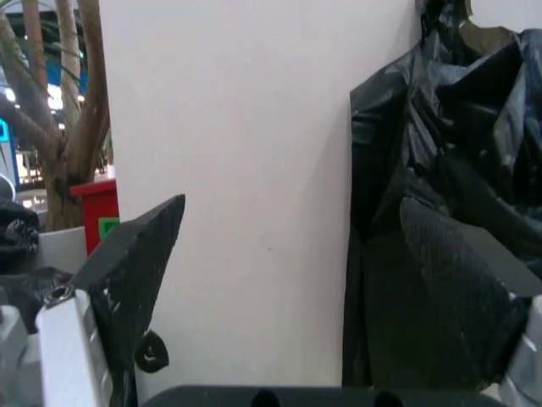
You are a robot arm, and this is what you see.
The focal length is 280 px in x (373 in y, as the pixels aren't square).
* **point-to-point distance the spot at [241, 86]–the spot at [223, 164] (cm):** 10
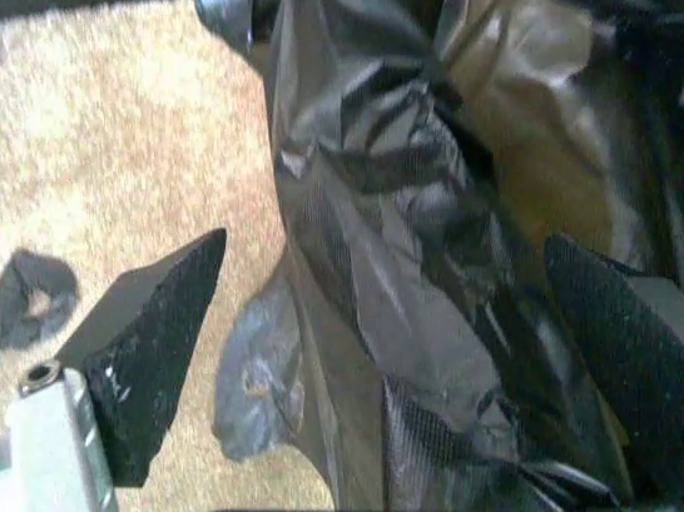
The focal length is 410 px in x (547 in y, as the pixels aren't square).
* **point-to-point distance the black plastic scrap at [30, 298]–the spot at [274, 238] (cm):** 21
